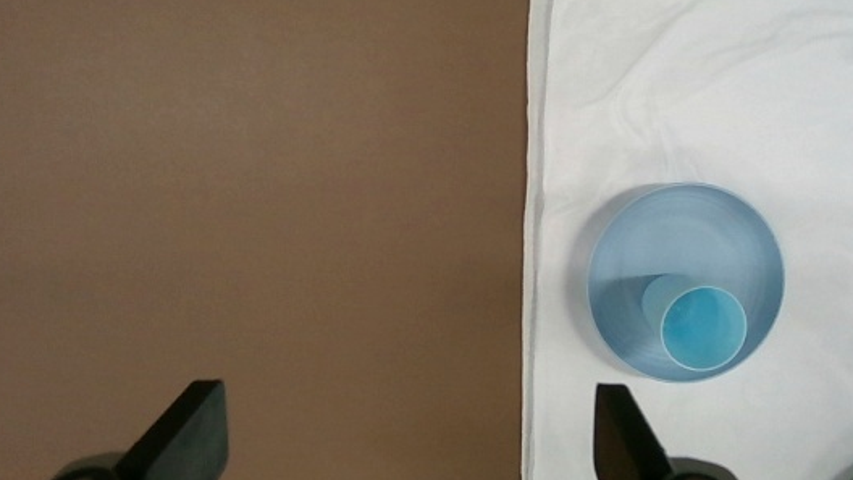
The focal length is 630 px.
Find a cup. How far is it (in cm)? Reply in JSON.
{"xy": [697, 320], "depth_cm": 58.9}
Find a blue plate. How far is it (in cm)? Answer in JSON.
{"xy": [697, 231], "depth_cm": 62.4}
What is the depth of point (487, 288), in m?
0.627
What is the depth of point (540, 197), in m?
0.621
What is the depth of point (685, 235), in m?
0.624
